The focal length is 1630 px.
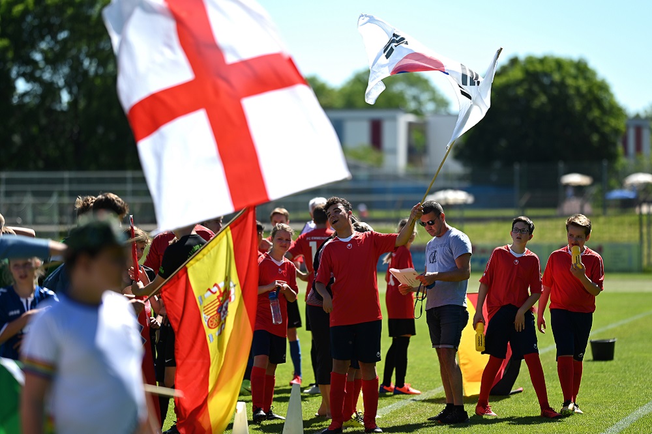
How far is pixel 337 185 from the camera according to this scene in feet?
238

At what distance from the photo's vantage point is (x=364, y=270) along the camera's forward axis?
47.5 ft

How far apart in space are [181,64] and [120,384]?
4.08m

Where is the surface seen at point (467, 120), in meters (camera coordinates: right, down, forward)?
(1.21, -0.82, 13.84)

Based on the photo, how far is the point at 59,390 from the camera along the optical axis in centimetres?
626

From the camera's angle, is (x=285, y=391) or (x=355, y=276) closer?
(x=355, y=276)

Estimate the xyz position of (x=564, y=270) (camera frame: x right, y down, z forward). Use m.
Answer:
(2.36, 0.53, 16.08)

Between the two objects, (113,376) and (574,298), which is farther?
(574,298)

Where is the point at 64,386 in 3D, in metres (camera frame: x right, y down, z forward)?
(-1.00, 0.65, 6.24)

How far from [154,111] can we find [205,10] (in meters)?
0.86

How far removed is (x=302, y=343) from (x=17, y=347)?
17434 millimetres

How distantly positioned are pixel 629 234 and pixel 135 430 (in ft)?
183

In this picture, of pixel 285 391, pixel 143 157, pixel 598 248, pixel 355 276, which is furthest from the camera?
pixel 598 248

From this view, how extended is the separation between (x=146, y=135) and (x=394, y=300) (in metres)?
9.49

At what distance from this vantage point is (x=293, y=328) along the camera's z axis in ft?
66.1

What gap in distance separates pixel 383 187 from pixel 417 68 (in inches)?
2493

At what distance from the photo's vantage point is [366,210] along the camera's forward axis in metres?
72.3

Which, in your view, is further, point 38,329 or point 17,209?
point 17,209

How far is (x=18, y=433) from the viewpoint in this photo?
830 cm

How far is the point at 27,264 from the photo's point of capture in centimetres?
905

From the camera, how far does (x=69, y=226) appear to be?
63531 millimetres

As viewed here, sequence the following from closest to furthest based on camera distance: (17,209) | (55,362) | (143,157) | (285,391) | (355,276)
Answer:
1. (55,362)
2. (143,157)
3. (355,276)
4. (285,391)
5. (17,209)

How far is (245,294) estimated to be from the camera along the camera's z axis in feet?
37.4
